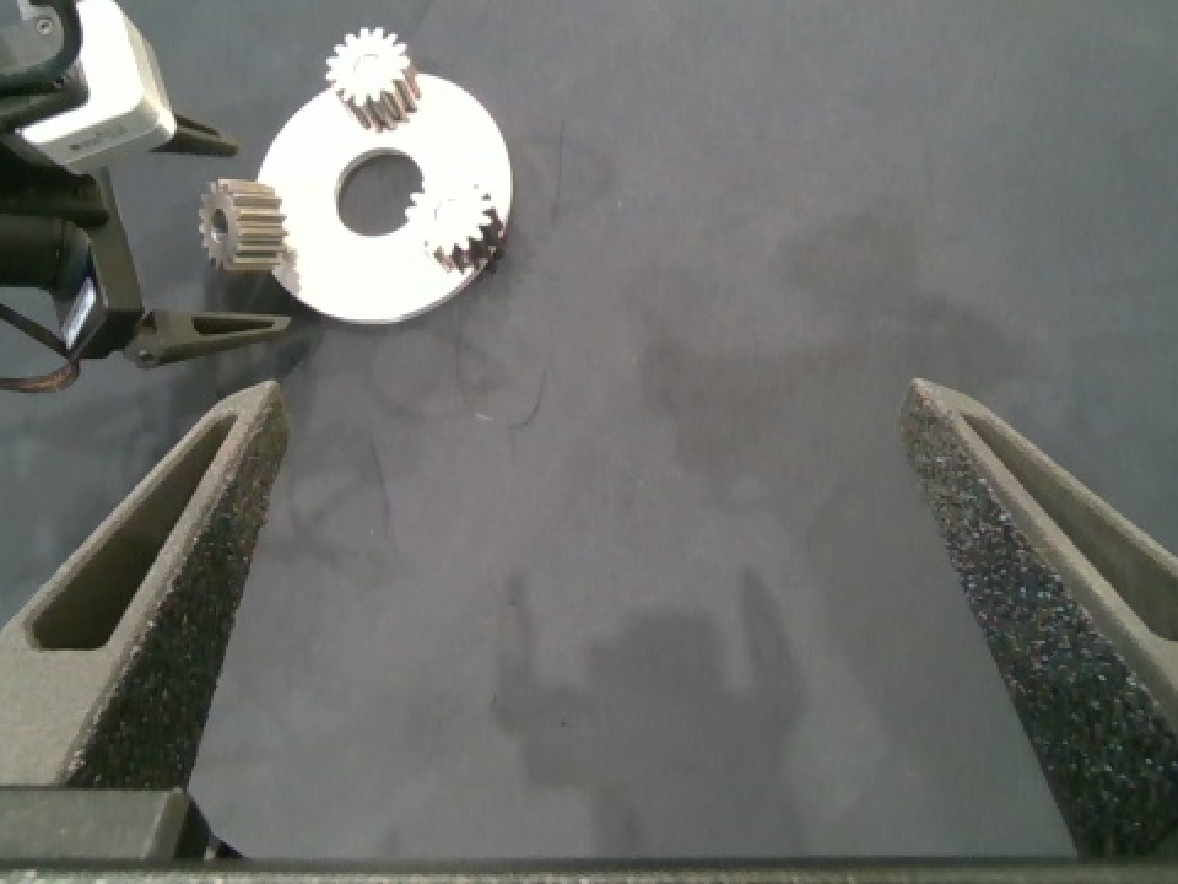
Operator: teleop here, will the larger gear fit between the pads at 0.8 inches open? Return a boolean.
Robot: false
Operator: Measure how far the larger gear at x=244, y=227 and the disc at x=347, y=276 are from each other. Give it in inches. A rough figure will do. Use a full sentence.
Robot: Between the larger gear and the disc, the distance is 2 inches.
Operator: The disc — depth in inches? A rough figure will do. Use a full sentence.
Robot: Measured from the camera, the disc is 16 inches away.
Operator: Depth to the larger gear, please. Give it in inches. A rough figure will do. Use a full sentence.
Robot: The distance from the camera to the larger gear comes out to 15 inches.
